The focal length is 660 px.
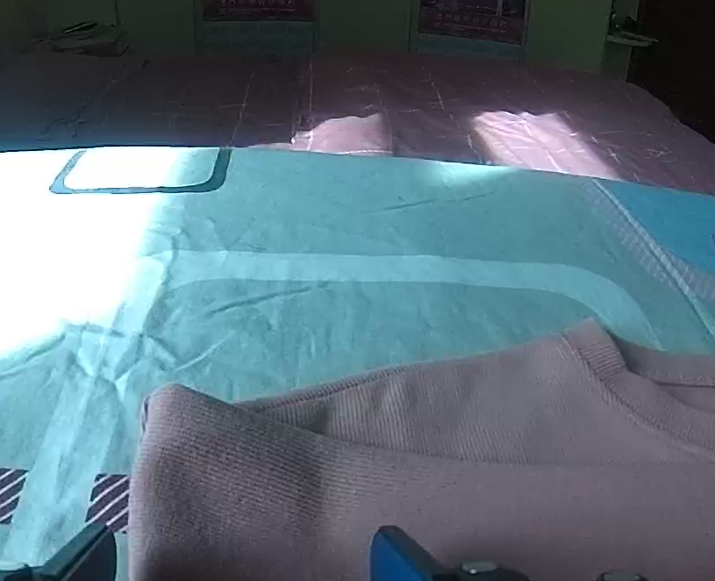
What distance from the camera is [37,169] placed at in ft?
1.232

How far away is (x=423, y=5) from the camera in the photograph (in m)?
2.153

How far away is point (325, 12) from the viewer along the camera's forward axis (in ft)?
7.040

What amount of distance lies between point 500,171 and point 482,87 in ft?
3.816

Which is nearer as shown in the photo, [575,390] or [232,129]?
[575,390]

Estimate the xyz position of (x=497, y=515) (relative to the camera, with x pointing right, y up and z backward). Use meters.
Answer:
(0.044, -0.066, -0.186)

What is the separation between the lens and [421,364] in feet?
0.784

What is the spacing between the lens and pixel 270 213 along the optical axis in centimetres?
33.8

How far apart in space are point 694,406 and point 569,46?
2.355 meters

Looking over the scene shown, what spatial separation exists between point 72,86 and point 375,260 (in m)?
1.415

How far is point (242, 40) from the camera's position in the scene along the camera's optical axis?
2.175 m

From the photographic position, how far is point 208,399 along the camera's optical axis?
18.7 centimetres

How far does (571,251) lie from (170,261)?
204mm

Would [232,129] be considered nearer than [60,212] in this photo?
No

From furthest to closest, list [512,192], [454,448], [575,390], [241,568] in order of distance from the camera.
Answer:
[512,192] > [575,390] > [454,448] > [241,568]

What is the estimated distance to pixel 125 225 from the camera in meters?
0.319

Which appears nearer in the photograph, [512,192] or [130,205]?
[130,205]

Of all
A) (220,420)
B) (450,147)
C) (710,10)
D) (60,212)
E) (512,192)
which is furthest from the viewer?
(710,10)

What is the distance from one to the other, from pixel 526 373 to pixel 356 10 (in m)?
2.160

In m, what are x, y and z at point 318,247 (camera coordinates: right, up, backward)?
(-0.018, 0.021, -0.312)

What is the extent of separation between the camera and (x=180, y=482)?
0.171 meters

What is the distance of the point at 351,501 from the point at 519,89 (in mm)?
1513

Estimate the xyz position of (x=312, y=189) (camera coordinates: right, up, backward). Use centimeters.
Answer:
(-2.4, 5.7, -36.6)
